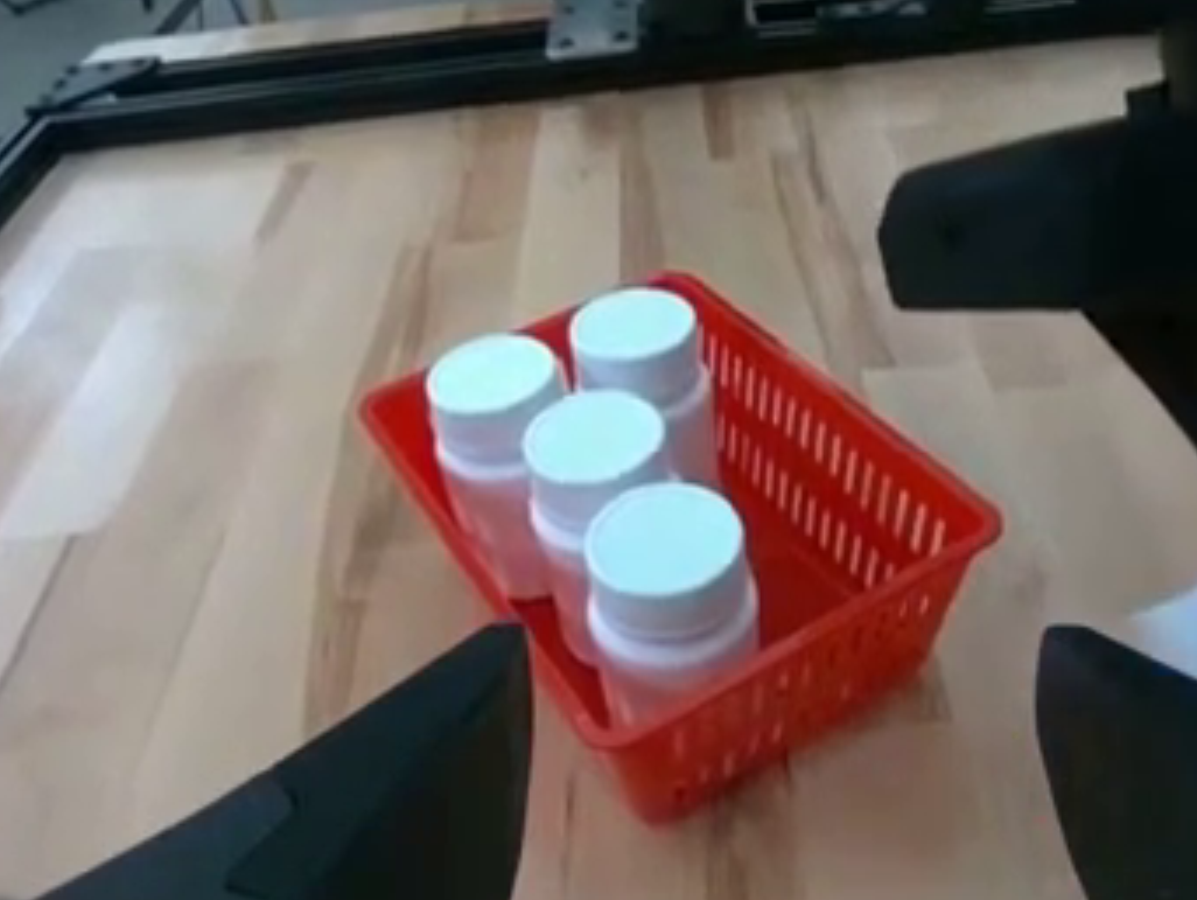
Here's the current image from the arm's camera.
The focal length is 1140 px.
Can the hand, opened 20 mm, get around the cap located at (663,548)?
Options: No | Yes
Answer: No
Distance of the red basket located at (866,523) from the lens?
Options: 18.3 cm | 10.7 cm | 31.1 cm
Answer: 31.1 cm
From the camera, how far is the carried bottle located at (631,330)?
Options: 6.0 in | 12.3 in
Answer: 12.3 in
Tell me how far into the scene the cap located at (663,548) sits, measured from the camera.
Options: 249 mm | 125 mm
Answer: 249 mm
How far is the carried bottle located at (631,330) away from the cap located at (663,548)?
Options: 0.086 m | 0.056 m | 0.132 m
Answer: 0.086 m
